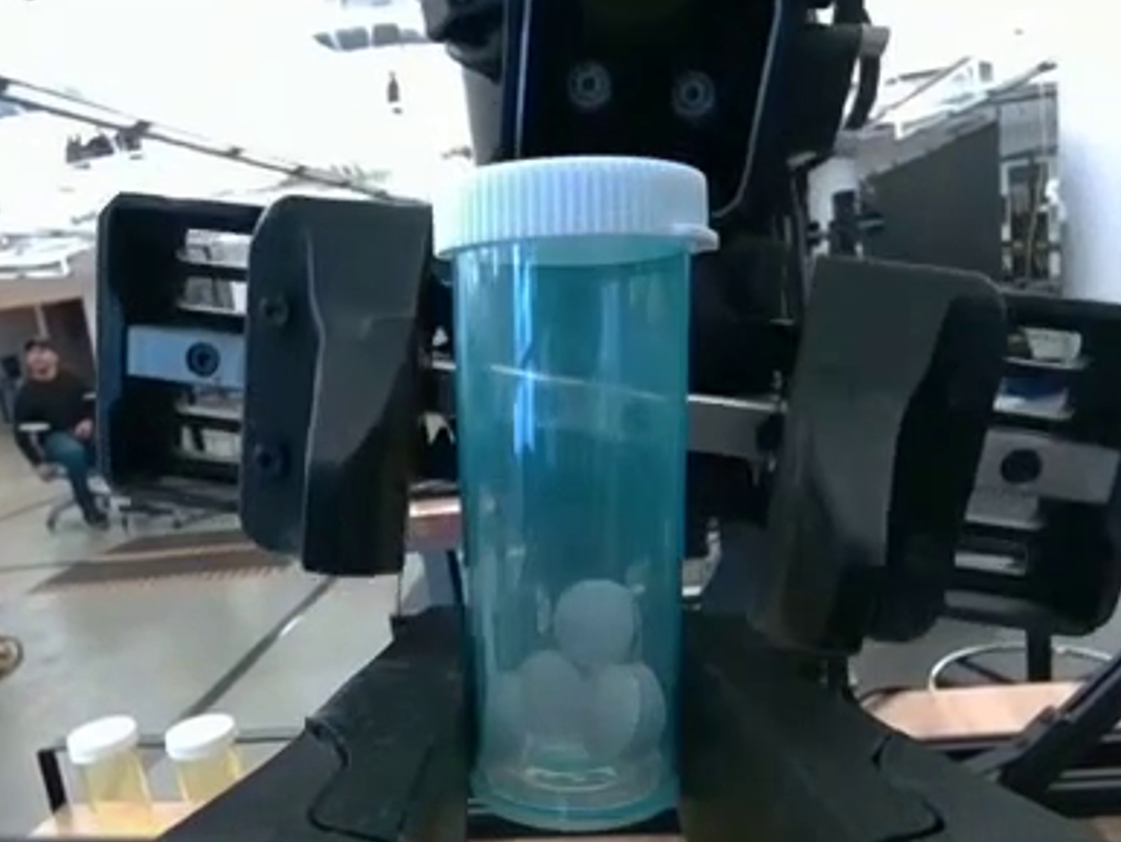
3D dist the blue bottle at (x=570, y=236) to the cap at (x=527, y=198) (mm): 5
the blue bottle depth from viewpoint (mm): 83
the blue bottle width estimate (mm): 21
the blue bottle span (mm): 63
